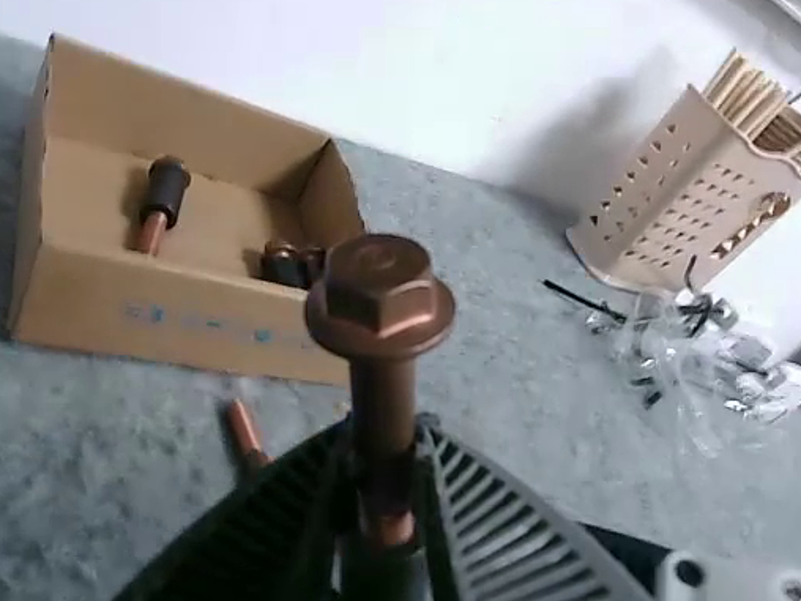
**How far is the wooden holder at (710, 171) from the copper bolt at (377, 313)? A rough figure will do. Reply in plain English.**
Approximately 52 cm.

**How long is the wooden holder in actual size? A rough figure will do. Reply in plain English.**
Maybe 21 cm.

